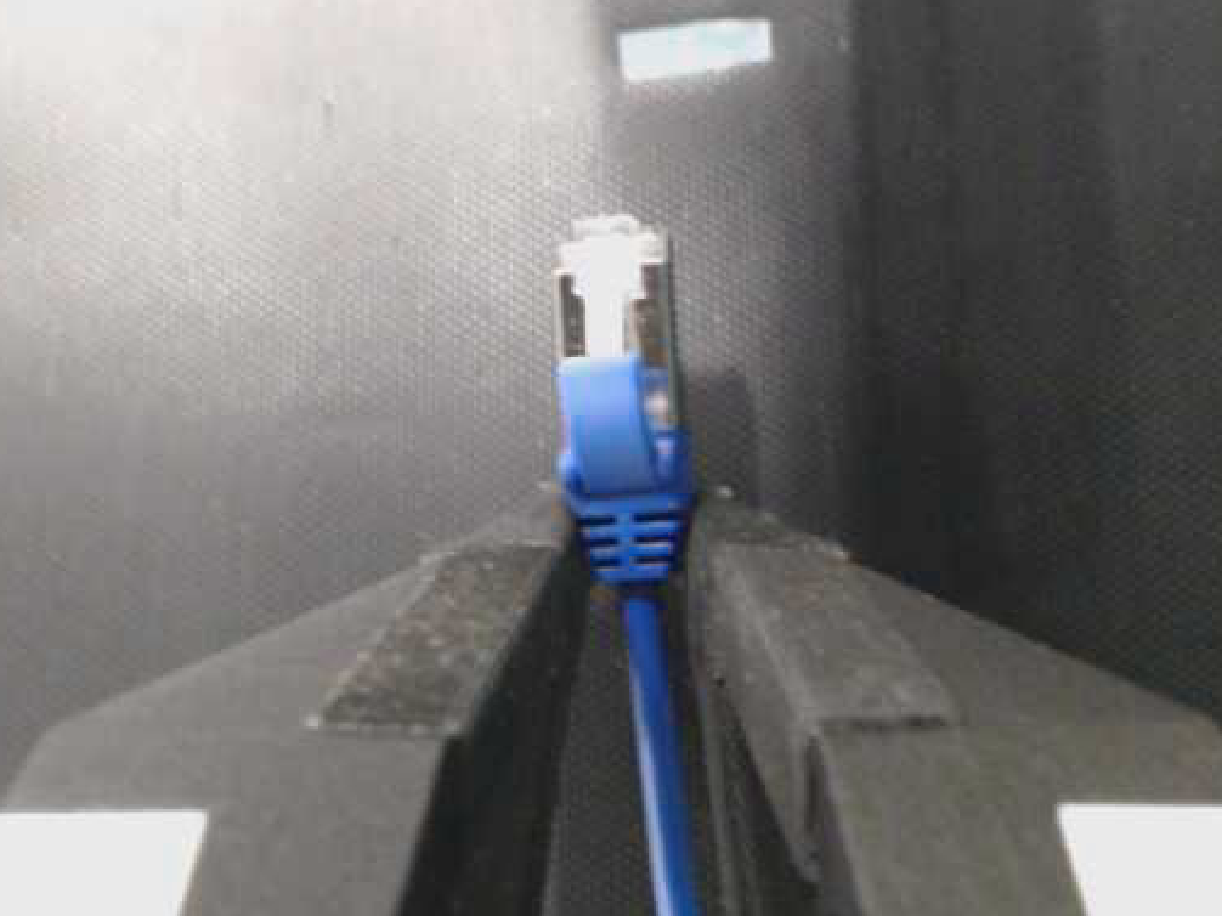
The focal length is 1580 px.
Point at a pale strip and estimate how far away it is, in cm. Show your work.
Pixel: (693, 47)
Opposite edges: (621, 58), (768, 39)
Size in pixels = √((768 − 621)² + (58 − 39)²) = 148 px
True size ≈ 1.7 cm
Distance = focal length × true size / size in pixels = 1580 × 1.7 / 148 = 18.1 cm
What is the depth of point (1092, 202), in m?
0.17
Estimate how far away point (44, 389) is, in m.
0.19
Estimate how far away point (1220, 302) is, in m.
0.17
